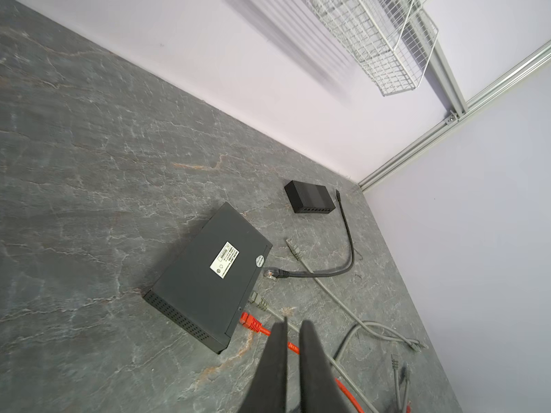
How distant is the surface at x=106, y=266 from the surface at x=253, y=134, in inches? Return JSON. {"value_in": 16.0}
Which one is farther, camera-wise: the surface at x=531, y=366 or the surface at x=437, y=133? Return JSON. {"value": "surface at x=437, y=133"}
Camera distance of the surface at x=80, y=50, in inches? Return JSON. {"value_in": 14.4}
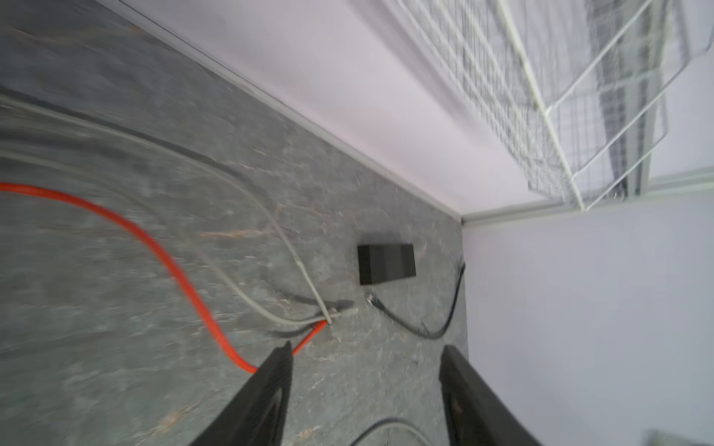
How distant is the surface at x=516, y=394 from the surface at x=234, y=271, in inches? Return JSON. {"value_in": 29.8}
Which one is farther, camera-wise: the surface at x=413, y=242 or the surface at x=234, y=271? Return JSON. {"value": "surface at x=413, y=242"}
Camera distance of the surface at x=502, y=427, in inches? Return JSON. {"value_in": 2.3}
